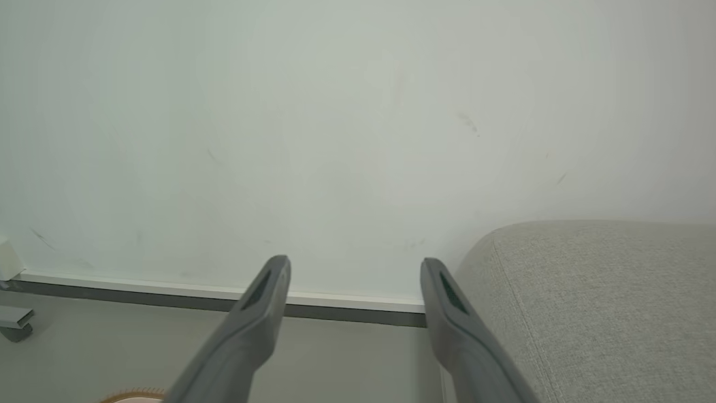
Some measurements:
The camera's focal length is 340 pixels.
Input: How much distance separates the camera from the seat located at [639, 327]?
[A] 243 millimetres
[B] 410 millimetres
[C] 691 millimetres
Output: [A] 243 millimetres
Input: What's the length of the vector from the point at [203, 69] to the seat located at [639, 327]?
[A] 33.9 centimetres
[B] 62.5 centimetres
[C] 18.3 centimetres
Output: [B] 62.5 centimetres
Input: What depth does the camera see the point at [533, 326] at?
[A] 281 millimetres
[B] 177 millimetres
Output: [A] 281 millimetres
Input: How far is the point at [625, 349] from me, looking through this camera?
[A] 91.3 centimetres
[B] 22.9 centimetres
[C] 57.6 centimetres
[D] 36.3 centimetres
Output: [B] 22.9 centimetres
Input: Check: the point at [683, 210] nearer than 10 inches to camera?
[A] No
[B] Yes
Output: [A] No
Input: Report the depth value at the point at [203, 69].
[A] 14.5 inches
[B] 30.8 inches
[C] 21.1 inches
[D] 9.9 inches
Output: [C] 21.1 inches
